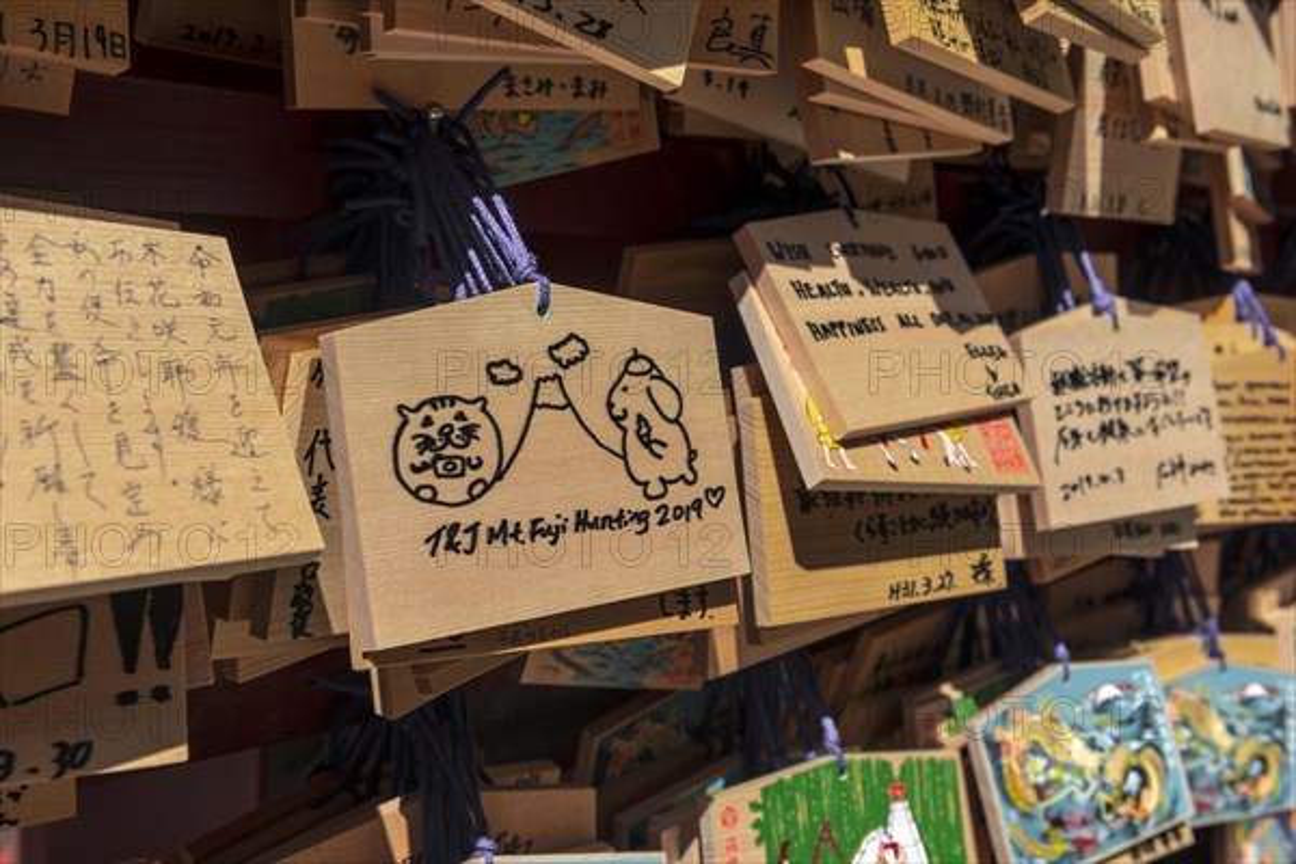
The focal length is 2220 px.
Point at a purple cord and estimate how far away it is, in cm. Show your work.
Location: (1098, 290)
Endpoints: (1081, 249), (1117, 329)
Size in the image = √((1117 − 1081)² + (329 − 249)²) = 88 px
Physical size ≈ 3.8 cm
Distance = focal length × physical size / size in the image = 2220 × 3.8 / 88 = 95.9 cm
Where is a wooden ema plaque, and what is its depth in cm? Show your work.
Location: (525, 463)
Endpoints: (344, 489), (724, 433)
Size in the image = √((724 − 344)² + (489 − 433)²) = 384 px
Physical size ≈ 12.4 cm
Distance = focal length × physical size / size in the image = 2220 × 12.4 / 384 = 71.7 cm
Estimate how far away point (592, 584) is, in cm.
72.3
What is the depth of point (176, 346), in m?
0.659
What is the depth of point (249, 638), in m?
0.720
